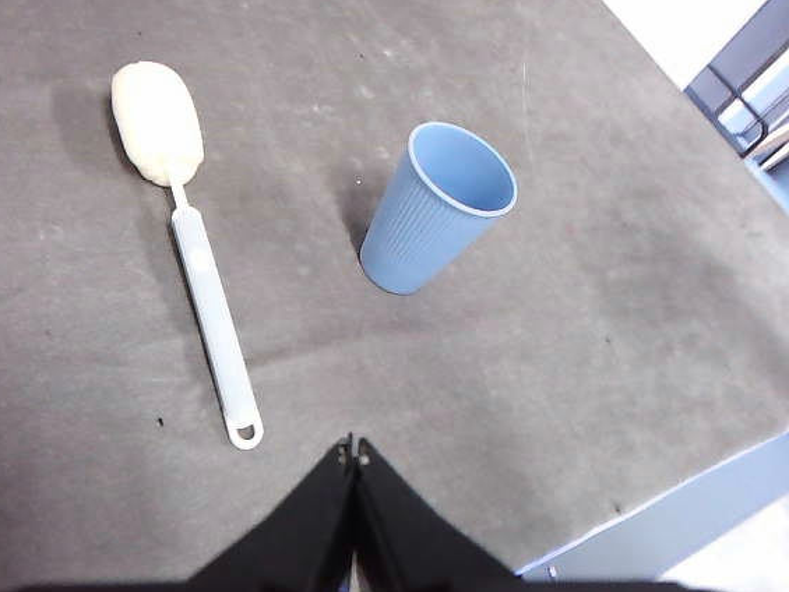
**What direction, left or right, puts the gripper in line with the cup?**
right

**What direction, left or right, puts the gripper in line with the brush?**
left

